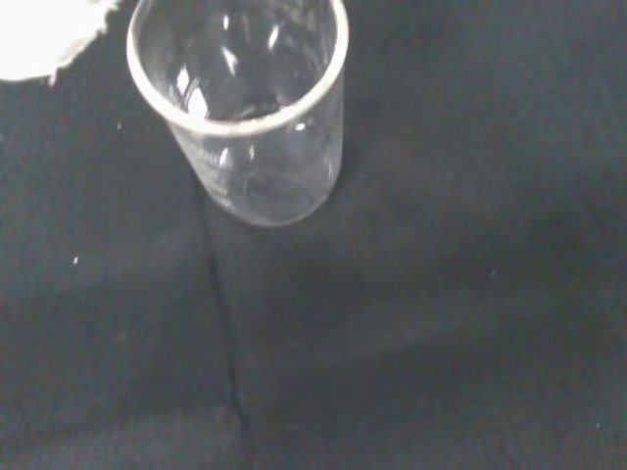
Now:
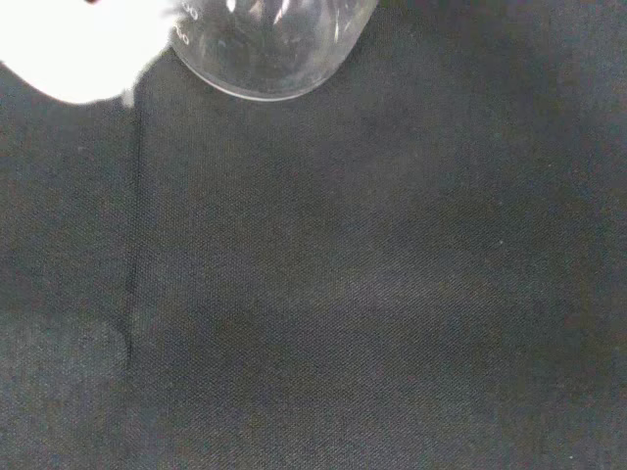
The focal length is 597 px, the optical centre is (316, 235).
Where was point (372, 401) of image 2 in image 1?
[424, 416]
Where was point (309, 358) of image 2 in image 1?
[368, 395]
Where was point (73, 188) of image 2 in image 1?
[183, 319]
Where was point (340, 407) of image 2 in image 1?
[401, 426]
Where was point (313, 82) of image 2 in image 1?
[320, 200]
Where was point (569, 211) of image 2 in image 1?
[542, 233]
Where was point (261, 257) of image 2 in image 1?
[316, 331]
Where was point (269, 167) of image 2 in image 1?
[306, 267]
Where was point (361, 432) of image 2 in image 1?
[421, 440]
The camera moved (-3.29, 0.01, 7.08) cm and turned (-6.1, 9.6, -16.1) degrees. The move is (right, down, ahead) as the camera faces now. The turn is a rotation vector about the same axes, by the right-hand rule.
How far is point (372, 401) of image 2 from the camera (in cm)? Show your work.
Match in image 1: (424, 416)
Lens distortion: small
Without the rotation = (424, 416) rotated by (6.1, -9.6, 16.1) degrees = (279, 356)
Shift in x = 279 - 372 = -93 px
Pixels from centre = 279 - 316 = -37 px
Depth = (focal length × move right - pixels from centre × move ahead) / shift = (597 × (-3.29) - (-37) × 7.08) / (-93) = (-1964.13 - (-261.96)) / (-93) = -1702.17 / (-93) = 18.3 cm
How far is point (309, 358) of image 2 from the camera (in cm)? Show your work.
Match in image 1: (368, 395)
Lens distortion: small
Without the rotation = (368, 395) rotated by (6.1, -9.6, 16.1) degrees = (232, 324)
Shift in x = 232 - 309 = -77 px
Pixels from centre = 232 - 316 = -84 px
Depth = (focal length × move right - pixels from centre × move ahead) / shift = (597 × (-3.29) - (-84) × 7.08) / (-77) = (-1964.13 - (-594.72)) / (-77) = -1369.41 / (-77) = 17.8 cm
